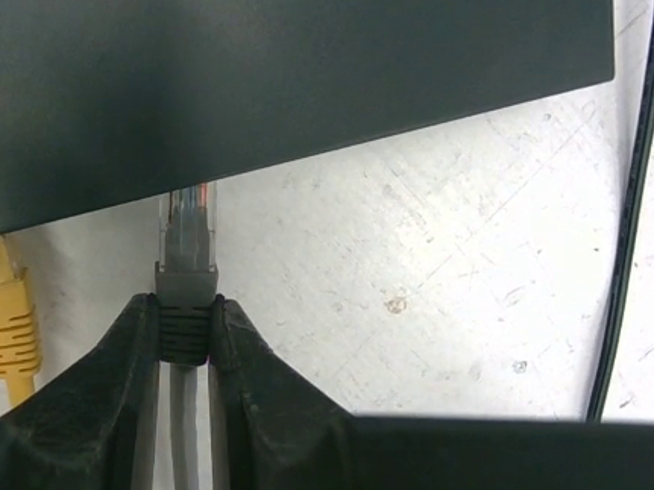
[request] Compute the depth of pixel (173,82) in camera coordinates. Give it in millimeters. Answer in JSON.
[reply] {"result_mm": 115}
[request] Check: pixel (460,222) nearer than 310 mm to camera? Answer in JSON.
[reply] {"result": true}
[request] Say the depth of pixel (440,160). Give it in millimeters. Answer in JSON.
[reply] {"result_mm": 166}
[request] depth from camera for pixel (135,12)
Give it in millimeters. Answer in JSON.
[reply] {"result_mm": 109}
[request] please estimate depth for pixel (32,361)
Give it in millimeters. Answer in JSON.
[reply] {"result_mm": 134}
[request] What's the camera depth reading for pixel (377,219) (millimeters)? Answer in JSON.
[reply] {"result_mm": 165}
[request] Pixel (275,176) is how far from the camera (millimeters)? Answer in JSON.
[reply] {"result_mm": 153}
